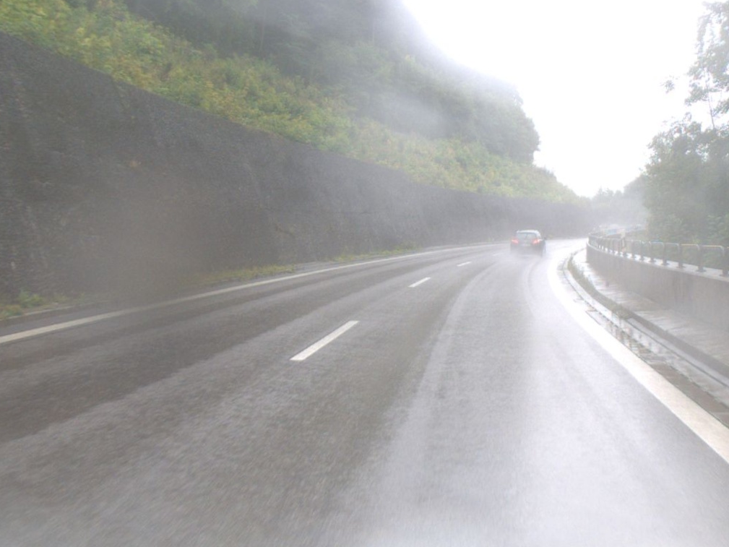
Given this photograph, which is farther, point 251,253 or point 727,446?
point 251,253

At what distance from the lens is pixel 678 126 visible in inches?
1672

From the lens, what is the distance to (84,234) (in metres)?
24.2

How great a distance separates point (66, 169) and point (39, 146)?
3.59 feet

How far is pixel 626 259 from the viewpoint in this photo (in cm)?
2930

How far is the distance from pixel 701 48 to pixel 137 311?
91.7ft

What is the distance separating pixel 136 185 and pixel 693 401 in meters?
20.1

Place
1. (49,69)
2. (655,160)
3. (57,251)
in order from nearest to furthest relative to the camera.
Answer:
(57,251), (49,69), (655,160)

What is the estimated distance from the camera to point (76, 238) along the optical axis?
77.6ft

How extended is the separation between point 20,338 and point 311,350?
160 inches

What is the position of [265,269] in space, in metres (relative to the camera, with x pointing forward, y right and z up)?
(35.85, -2.97, 0.14)

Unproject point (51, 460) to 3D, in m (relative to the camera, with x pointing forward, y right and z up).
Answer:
(7.95, -2.03, -1.16)

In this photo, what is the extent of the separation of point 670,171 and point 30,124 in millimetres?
32616

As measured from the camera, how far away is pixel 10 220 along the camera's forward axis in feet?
68.2

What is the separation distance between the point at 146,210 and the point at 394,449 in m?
21.0

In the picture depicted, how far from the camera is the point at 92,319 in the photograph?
62.5 ft

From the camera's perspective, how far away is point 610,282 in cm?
2994

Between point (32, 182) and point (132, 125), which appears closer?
point (32, 182)

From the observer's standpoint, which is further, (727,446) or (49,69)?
(49,69)

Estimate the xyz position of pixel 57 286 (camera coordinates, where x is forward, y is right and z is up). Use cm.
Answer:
(2162, -546, -20)

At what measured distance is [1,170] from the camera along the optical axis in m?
21.1

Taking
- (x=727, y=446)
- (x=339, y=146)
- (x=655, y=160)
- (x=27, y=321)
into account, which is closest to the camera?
(x=727, y=446)

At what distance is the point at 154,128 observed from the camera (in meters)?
31.8
